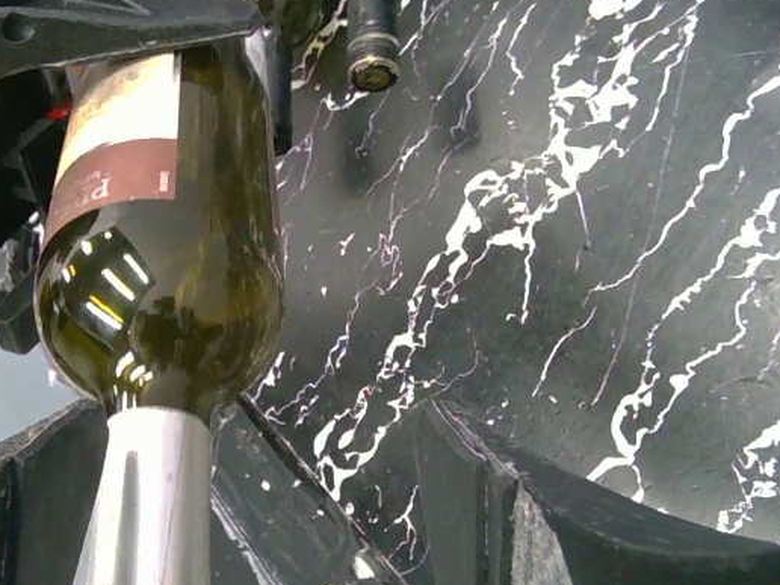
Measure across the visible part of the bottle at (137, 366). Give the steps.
Physical span ≈ 5.9 cm
Opposite edges: (56, 369), (269, 362)
Span in the image = √((269 − 56)² + (369 − 362)²) = 213 px
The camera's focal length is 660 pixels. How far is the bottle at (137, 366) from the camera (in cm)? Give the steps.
Distance = focal length × physical span ÷ span in the image = 660 × 5.9 ÷ 213 = 18.3 cm
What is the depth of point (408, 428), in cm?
38.4
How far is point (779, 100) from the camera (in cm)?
28.2
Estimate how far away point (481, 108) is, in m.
0.38
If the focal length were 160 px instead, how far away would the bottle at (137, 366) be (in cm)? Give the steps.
Distance = focal length × physical span ÷ span in the image = 160 × 5.9 ÷ 213 = 4.4 cm
